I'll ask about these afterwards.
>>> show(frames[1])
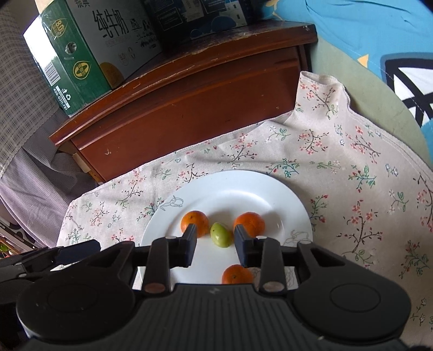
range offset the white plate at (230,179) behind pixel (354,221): 3.5 inches
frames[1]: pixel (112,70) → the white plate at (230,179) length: 9.7 inches
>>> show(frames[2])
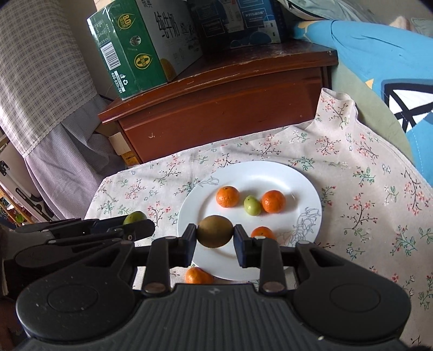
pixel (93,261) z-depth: 2.7 inches
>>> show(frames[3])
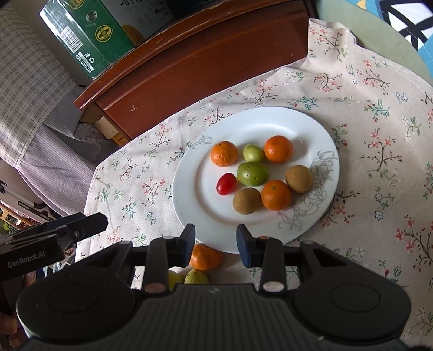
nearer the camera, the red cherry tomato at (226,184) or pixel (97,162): The red cherry tomato at (226,184)
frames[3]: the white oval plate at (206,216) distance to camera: 8.8 inches
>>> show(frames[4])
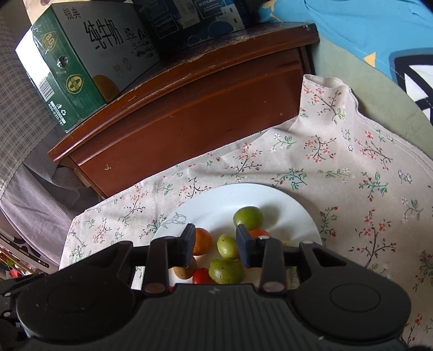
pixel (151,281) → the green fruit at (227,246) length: 5.7 inches
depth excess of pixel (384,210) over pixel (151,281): 4.1 inches
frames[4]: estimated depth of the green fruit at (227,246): 7.7 inches
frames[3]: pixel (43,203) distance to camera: 24.6 inches
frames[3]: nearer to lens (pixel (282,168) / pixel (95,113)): Pixel (282,168)
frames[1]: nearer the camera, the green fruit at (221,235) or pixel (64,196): The green fruit at (221,235)
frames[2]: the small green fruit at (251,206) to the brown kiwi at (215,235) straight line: 5.5 inches
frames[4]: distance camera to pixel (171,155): 13.3 inches
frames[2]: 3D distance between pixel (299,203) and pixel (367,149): 5.5 inches
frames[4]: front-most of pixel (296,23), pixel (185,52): Pixel (296,23)
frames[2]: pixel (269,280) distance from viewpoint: 2.4 inches
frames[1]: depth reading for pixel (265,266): 2.8 inches
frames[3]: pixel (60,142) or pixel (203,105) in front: Pixel (203,105)
